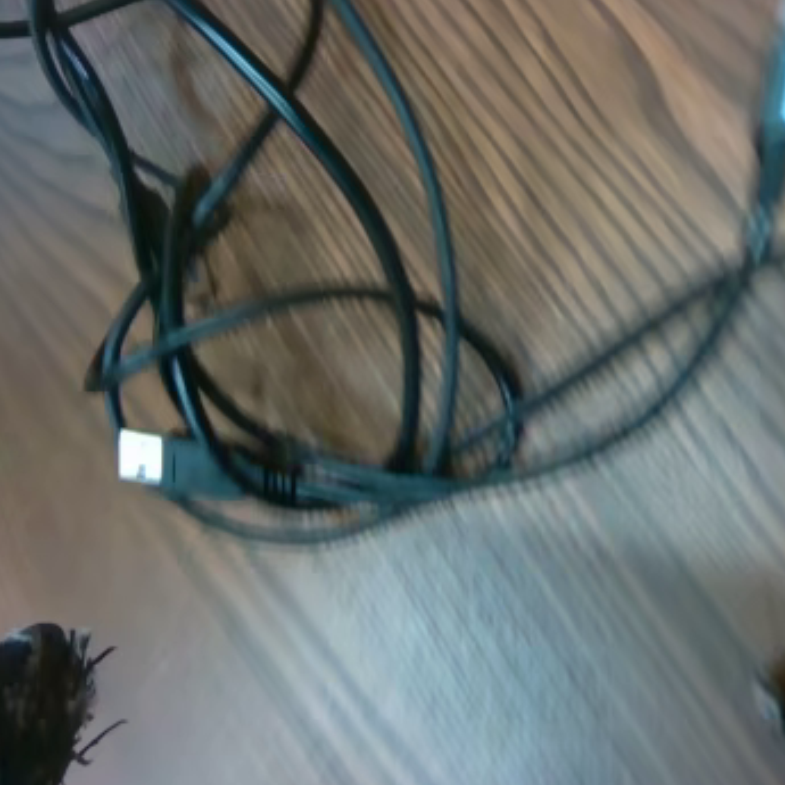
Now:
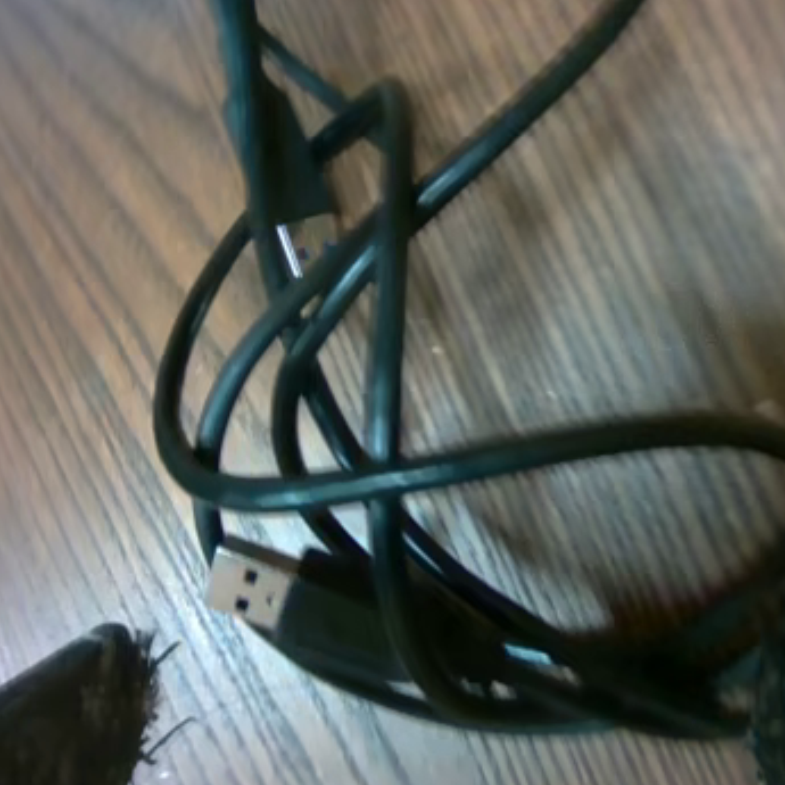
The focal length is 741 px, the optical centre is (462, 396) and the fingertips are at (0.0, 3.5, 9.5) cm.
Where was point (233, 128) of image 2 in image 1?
[123, 214]
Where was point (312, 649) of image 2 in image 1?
[192, 494]
